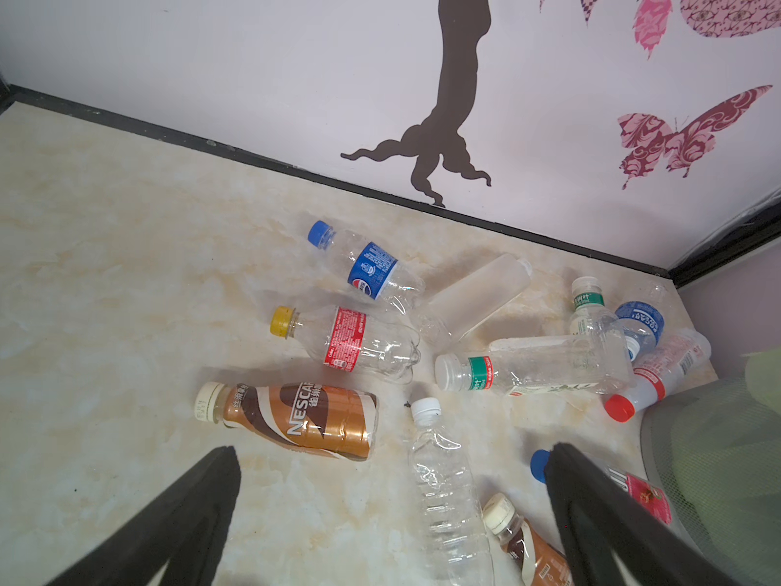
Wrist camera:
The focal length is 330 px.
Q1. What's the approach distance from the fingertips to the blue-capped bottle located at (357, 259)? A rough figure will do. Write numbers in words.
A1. thirty centimetres

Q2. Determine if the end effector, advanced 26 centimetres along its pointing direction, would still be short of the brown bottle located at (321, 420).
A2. no

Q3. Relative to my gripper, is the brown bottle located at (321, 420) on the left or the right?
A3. left

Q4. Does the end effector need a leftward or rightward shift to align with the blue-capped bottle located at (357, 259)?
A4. left

